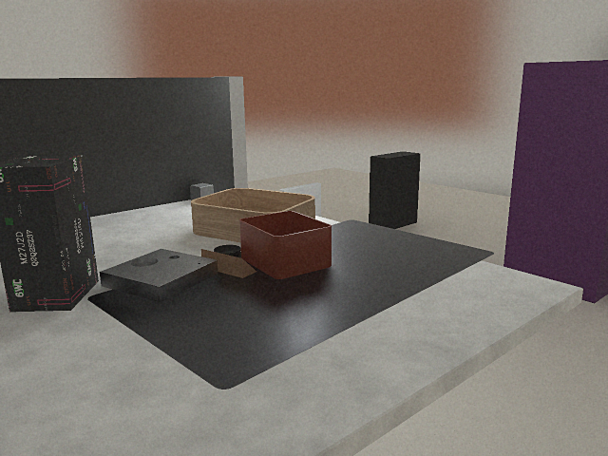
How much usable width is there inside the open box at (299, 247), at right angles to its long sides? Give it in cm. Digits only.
12
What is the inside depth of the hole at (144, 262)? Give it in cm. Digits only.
1
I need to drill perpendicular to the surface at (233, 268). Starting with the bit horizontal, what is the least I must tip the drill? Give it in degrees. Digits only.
0
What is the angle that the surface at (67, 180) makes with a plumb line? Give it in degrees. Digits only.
0
